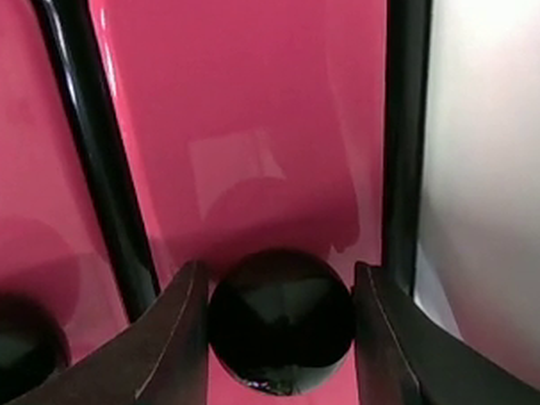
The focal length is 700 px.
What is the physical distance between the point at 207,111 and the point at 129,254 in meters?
0.035

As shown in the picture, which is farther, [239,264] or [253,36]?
[239,264]

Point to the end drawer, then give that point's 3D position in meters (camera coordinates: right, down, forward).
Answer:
(243, 61), at (-0.005, -0.025, 0.126)

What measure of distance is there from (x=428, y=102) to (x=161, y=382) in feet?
0.261

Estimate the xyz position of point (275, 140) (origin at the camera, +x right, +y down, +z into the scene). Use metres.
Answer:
(0.001, -0.012, 0.136)

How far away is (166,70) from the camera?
125 millimetres

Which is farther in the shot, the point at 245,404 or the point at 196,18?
the point at 245,404

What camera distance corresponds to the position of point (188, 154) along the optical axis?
135 mm

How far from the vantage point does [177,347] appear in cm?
10.1

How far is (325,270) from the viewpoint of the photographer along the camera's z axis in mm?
141

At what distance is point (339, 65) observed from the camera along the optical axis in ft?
0.423

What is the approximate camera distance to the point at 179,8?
11.9 centimetres

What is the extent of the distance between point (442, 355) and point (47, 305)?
0.294ft

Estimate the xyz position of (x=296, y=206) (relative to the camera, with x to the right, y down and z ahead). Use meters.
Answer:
(0.006, 0.001, 0.144)

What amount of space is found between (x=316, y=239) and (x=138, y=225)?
0.037m

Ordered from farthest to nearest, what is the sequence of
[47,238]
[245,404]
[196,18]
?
[245,404]
[47,238]
[196,18]

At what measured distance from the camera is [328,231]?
149 mm

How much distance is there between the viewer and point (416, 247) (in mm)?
161
